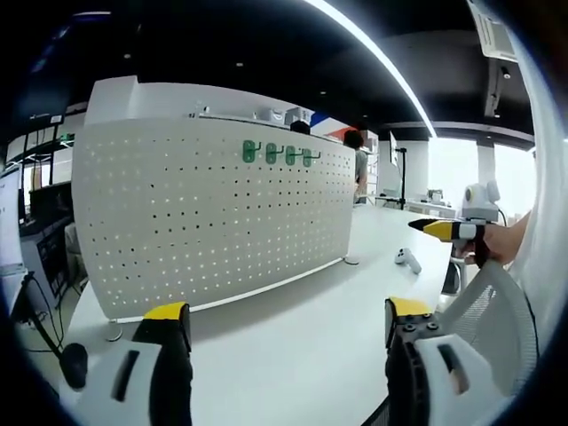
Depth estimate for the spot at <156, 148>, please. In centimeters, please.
23.8
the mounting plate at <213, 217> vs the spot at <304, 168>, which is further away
spot at <304, 168>
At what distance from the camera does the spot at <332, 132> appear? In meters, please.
4.126
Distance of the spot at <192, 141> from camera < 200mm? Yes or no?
No
